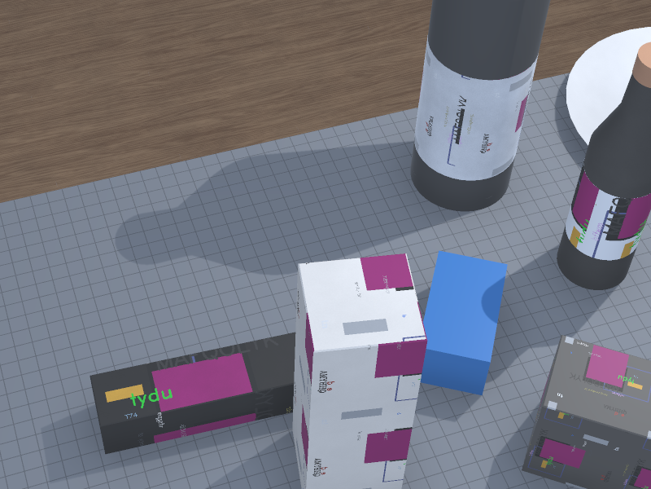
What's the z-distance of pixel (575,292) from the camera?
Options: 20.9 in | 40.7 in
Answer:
40.7 in
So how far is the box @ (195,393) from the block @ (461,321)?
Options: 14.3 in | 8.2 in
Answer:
8.2 in
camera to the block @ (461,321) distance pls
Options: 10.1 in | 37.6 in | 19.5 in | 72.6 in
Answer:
37.6 in
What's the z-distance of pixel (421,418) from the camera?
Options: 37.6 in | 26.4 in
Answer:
37.6 in
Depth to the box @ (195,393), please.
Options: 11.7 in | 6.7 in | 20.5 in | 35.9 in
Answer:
35.9 in
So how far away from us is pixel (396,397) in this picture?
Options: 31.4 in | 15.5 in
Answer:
31.4 in
